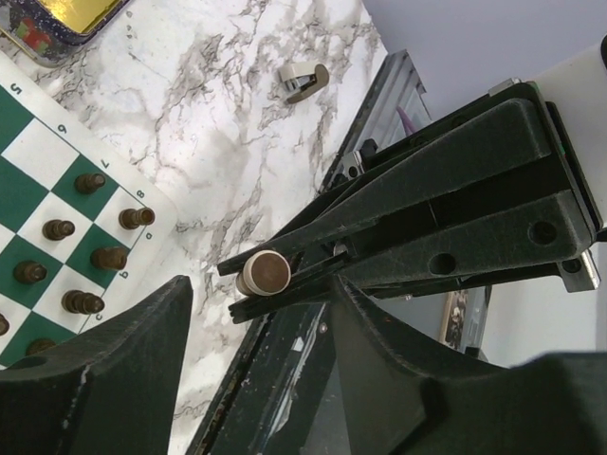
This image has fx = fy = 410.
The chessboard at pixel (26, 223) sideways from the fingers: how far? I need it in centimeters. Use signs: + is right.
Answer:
-16.4
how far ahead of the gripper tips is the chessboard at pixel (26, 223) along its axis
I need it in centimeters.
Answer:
10.2
